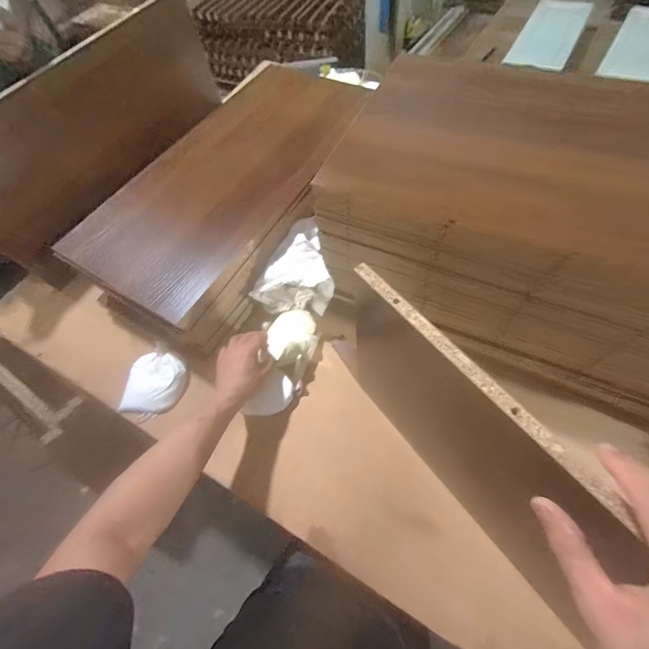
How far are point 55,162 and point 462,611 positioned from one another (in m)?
1.15

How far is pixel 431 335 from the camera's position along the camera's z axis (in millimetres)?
280

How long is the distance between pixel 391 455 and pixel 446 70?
24.60 inches

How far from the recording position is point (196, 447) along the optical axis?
442 mm

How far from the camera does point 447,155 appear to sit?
53.3cm

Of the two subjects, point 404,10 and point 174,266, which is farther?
point 404,10

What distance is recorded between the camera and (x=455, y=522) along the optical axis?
1.712 ft

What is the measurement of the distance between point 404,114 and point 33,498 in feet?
6.92

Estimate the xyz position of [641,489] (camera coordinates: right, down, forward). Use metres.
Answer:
(0.183, 0.095, 0.190)

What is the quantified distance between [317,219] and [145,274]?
1.072ft

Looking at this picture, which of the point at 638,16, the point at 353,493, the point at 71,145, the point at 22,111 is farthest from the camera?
the point at 638,16

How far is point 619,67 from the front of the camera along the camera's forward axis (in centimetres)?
167.5

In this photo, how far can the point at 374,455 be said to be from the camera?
0.59 m

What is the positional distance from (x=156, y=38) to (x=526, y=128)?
2.882 ft

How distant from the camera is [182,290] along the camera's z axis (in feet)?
1.82

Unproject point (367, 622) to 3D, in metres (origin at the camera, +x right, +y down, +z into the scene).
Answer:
(0.056, 0.392, 0.433)

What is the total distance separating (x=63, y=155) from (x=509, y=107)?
35.86 inches

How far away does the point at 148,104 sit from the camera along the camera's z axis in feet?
2.82

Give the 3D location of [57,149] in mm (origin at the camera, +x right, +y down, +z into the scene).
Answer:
(-595, -389, 733)

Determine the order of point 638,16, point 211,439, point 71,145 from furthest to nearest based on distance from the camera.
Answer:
1. point 638,16
2. point 71,145
3. point 211,439

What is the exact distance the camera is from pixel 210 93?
1.00m

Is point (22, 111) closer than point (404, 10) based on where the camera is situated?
Yes

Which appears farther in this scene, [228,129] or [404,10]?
[404,10]
